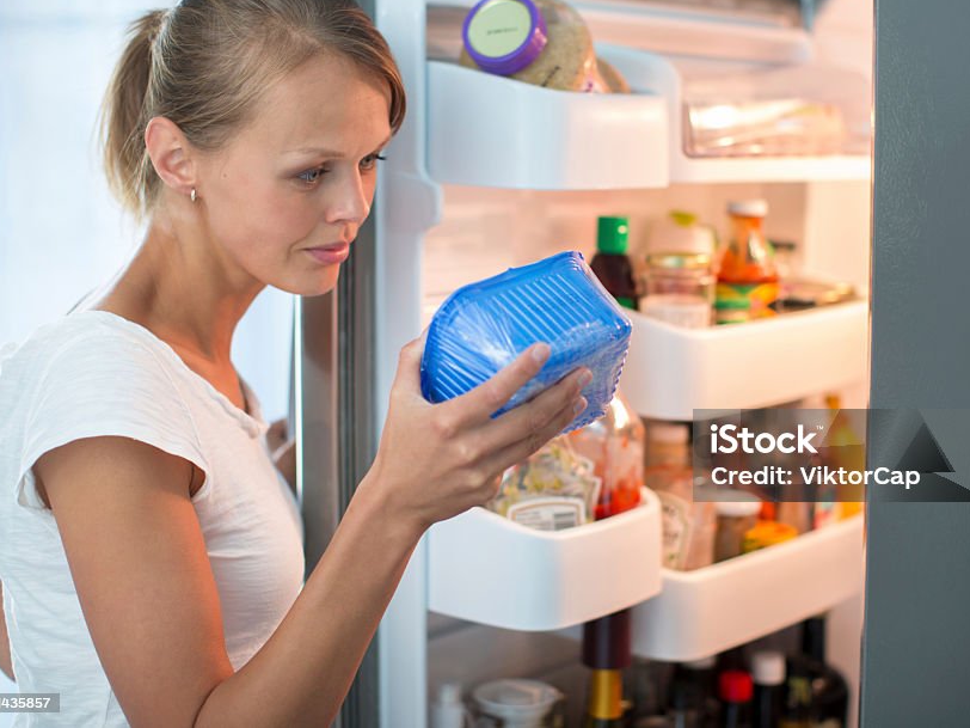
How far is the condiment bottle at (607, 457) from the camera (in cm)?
107.0
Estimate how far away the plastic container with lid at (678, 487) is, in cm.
117.3
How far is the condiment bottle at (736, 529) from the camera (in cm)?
122.0
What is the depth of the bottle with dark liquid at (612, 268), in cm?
113.4
